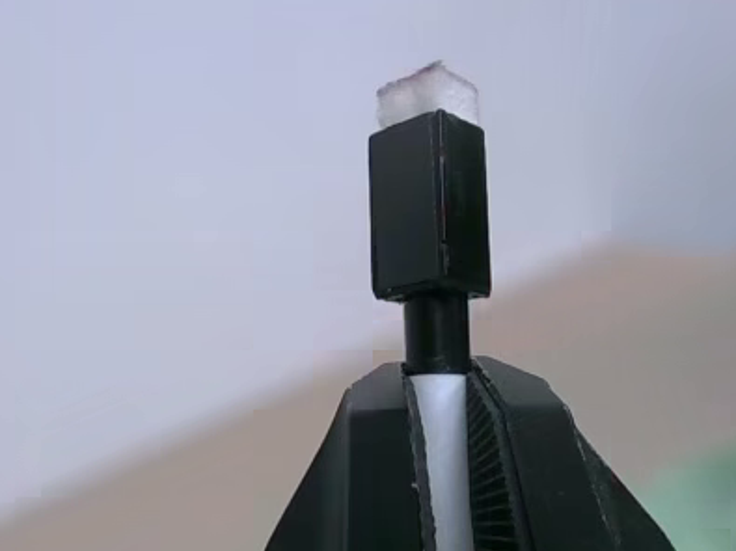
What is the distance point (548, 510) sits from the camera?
0.207 feet

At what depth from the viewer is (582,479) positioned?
0.066m

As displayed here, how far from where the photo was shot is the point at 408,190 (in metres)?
0.099

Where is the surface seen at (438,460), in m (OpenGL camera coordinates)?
(0.009, -0.022, -0.087)

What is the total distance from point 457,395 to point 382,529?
3.3 centimetres

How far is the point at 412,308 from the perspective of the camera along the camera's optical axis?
0.099 m

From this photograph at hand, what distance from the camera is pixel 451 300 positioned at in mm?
98

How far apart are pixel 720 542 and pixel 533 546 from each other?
0.349 meters

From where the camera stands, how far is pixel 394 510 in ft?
0.208

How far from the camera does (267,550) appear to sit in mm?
65

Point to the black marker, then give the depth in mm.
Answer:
(429, 209), 96 mm

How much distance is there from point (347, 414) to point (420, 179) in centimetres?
3.4

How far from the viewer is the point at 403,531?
6.1cm

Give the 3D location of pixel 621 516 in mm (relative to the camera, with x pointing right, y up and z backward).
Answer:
(23, -22, -65)
